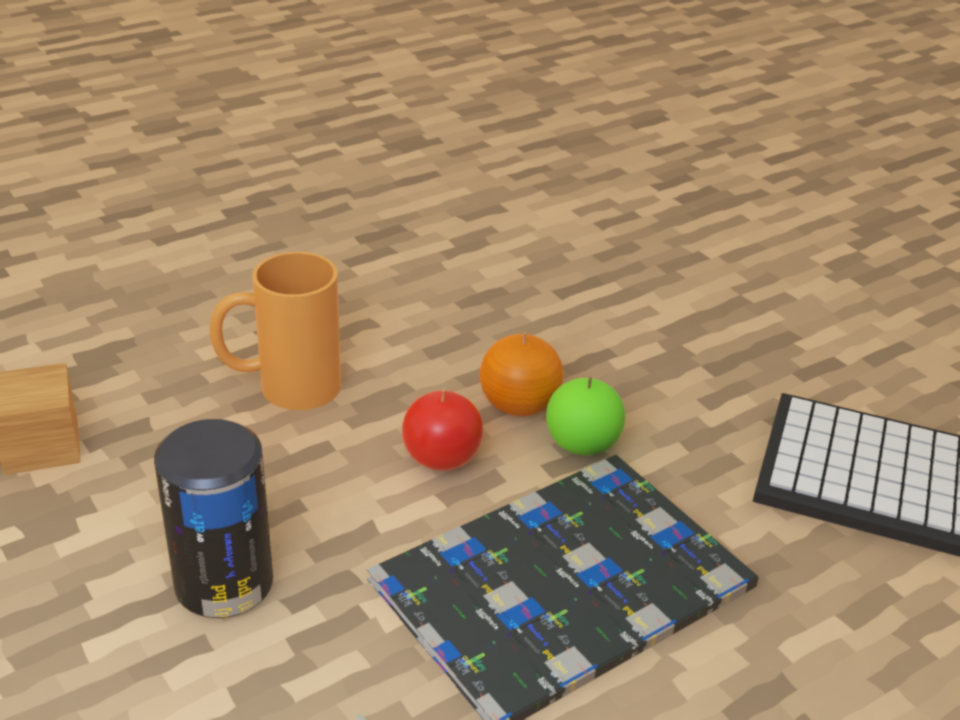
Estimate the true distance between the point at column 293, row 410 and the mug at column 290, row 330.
3.1 inches.
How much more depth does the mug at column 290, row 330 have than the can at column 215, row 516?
7.5 inches.
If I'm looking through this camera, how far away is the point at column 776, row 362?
41.7 inches.
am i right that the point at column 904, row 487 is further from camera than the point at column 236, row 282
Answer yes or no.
No.
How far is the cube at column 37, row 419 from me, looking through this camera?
34.9 inches.
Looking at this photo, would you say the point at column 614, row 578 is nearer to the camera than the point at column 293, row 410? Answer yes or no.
Yes.
